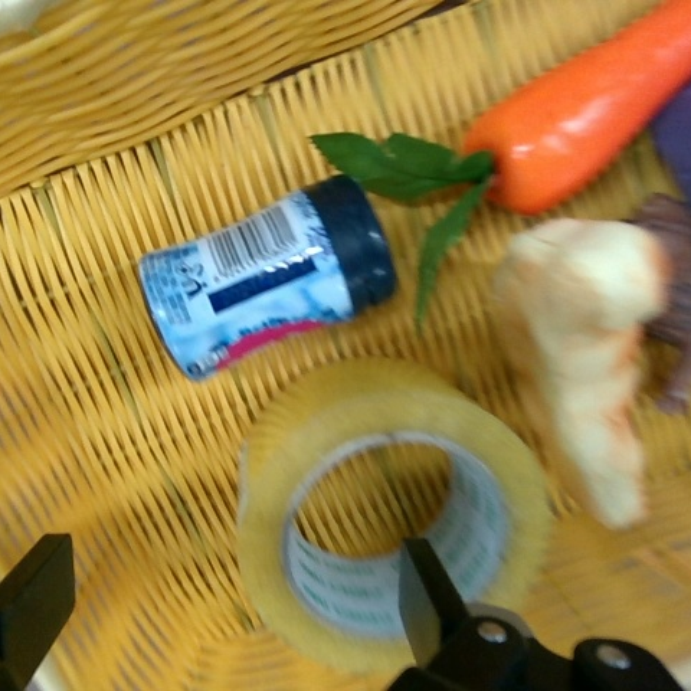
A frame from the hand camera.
Direction to move the gripper sideways, toward the tape: right.
To place the yellow basket at (36, 143) at the blue-white label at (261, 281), the robot would have to move it horizontally to the right in the image.
The way the blue-white label must go, vertically in the frame, to land at the yellow basket at (36, 143) is up.
the on-screen vertical direction for getting the tape to the yellow basket at (36, 143) is up
